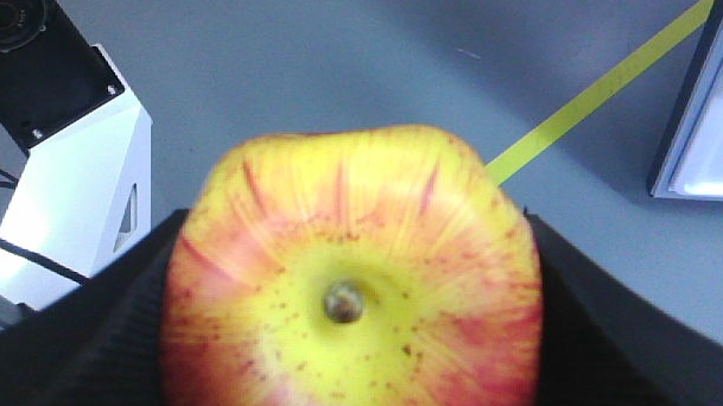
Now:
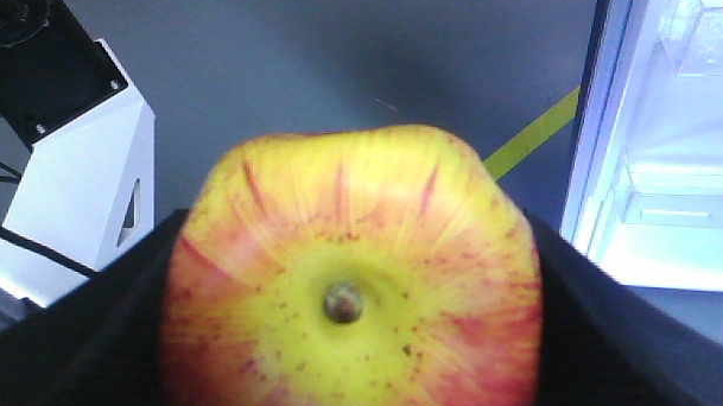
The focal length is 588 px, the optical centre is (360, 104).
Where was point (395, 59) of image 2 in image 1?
[479, 16]
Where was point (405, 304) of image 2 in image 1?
moved
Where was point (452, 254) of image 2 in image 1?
moved
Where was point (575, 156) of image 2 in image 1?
[713, 58]
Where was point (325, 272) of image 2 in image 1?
moved
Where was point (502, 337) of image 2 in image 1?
moved
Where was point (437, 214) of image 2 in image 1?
moved
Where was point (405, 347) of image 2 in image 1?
moved
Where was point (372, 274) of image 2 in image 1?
moved
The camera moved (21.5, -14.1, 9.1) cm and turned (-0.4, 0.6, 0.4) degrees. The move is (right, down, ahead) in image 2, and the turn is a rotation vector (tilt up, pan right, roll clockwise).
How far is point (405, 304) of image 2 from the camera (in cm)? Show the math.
Match in image 1: it moved, so can't triangulate
Depth ≈ 8.7 cm
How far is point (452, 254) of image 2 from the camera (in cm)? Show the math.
Match in image 1: it moved, so can't triangulate
Depth ≈ 8.8 cm
